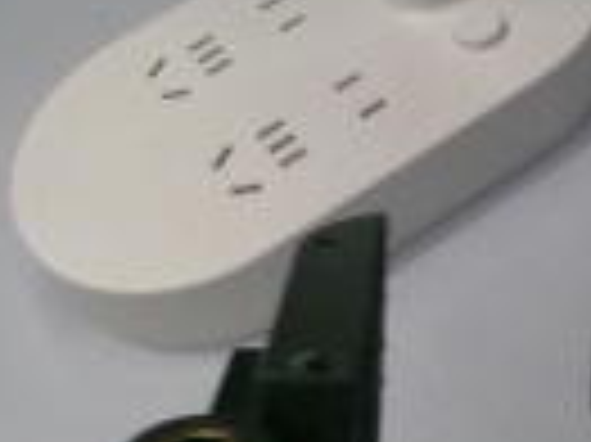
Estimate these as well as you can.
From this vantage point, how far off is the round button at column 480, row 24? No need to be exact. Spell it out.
Two hundred fifty-six millimetres
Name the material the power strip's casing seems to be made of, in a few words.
Smooth plastic
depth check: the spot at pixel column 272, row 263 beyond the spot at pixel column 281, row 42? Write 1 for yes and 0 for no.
0
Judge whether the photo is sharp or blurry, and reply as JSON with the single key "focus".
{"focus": "blurry"}
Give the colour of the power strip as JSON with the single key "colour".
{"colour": "white"}
